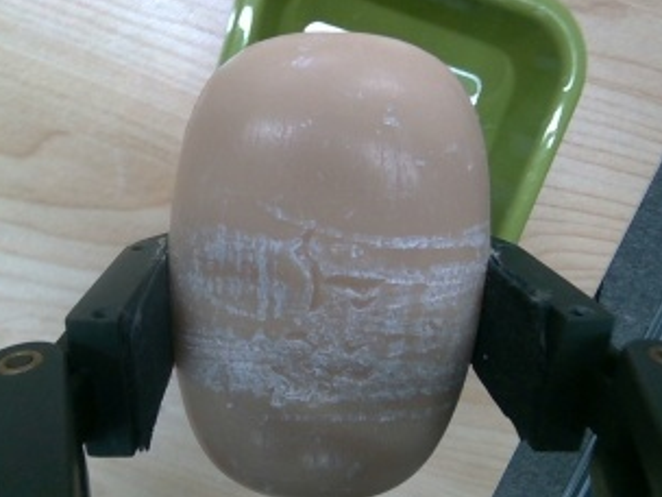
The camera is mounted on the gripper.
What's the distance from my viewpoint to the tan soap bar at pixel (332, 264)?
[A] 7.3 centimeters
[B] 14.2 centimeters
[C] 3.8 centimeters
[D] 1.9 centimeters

A

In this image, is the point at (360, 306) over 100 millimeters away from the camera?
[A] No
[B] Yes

A

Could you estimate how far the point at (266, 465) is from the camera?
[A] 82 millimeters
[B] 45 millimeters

A

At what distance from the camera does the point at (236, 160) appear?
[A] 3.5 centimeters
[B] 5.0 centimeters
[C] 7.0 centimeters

C

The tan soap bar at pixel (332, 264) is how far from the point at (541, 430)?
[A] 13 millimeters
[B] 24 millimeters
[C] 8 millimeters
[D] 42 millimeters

D

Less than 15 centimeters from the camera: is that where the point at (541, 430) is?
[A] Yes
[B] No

A

